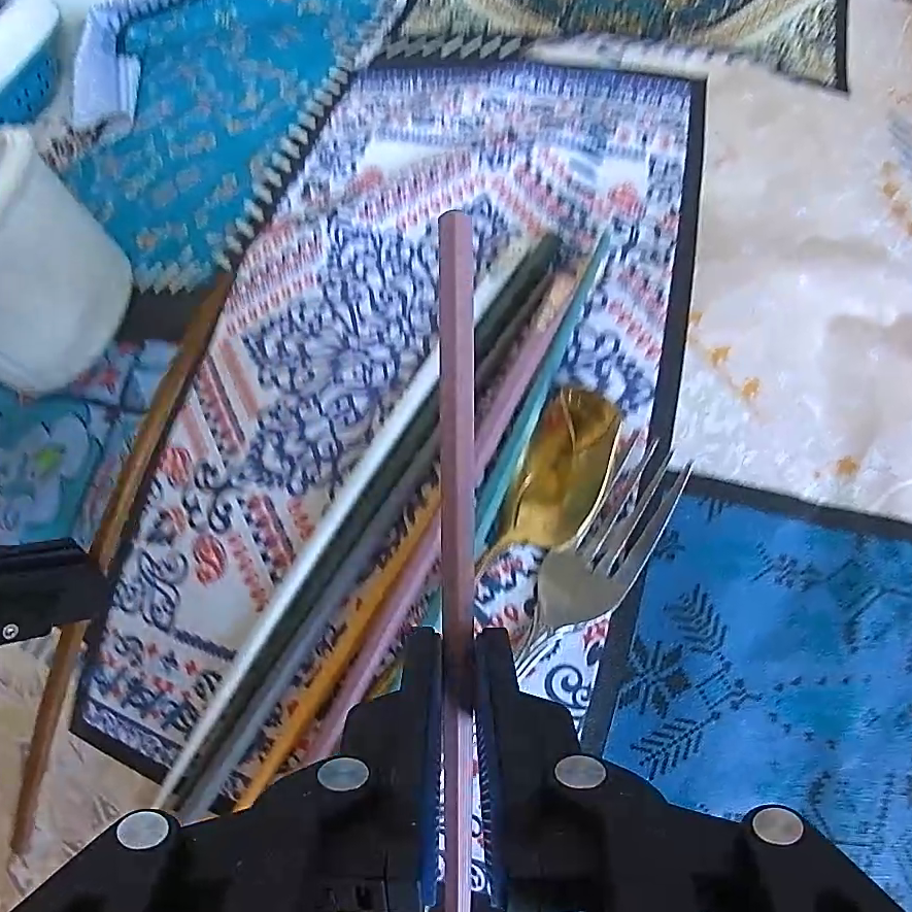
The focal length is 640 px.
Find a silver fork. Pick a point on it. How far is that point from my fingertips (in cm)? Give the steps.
Where the fingertips would meet: pixel (450, 668), depth ~ 12.9 cm
Silver fork: pixel (586, 576), depth ~ 17.9 cm
Ahead = object depth - fingertip depth = 17.9 - 12.9 = 5.0 cm
Right of the fingertips ~ 4.0 cm
Down from the fingertips ~ -1.2 cm
Total distance = sqrt(ahead**2 + right**2 + down**2) = sqrt(5.0**2 + 4.0**2 + (-1.2)**2) = 6.5 cm
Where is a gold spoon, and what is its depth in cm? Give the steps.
Pixel: (558, 493)
Opposite edges: (518, 474), (597, 508)
Size in the image = sqrt((597 - 518)**2 + (508 - 474)**2) = 86 px
Actual size ~ 2.5 cm
Depth = focal length * actual size / size in the image = 640 * 2.5 / 86 = 18.6 cm
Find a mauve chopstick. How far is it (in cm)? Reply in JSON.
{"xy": [461, 558], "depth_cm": 11.3}
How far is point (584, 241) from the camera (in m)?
0.214
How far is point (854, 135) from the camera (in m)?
0.208
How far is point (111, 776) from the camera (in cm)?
18.7
